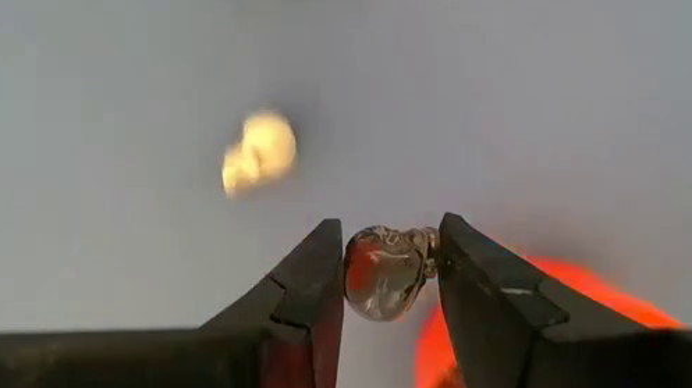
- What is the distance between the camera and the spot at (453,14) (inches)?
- 6.4 in
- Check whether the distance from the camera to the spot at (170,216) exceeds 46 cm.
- no
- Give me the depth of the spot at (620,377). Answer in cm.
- 4.7 cm
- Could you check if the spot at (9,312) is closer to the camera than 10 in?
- yes
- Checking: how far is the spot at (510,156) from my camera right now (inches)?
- 7.3 in
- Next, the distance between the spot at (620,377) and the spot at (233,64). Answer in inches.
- 6.0 in
